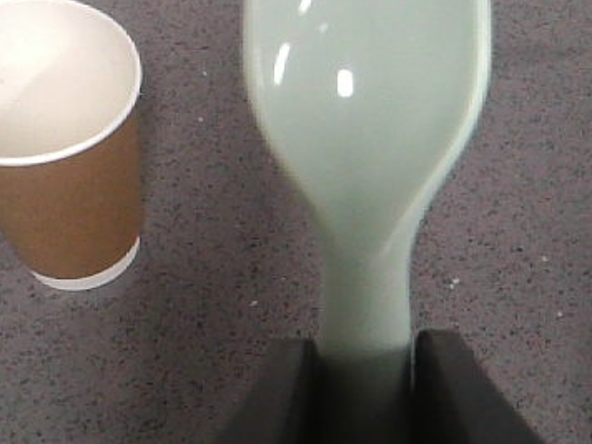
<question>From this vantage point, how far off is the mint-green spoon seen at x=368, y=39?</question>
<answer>approximately 12.7 cm</answer>
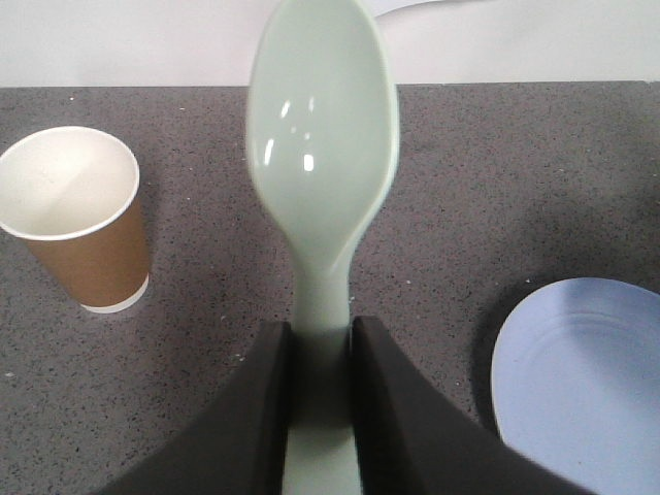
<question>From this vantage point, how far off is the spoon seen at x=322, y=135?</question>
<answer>approximately 13.3 cm</answer>
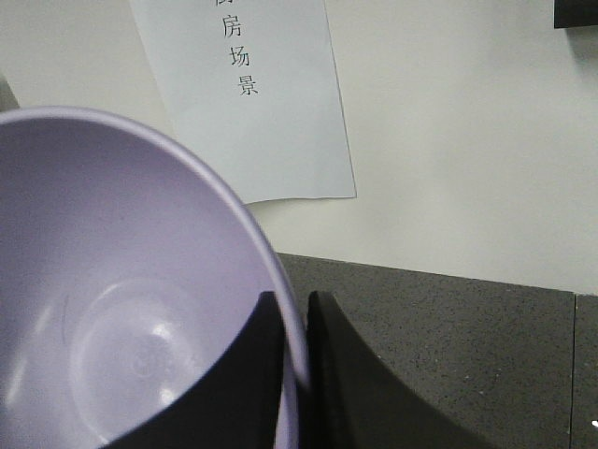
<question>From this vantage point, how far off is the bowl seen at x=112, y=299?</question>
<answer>approximately 16.3 cm</answer>
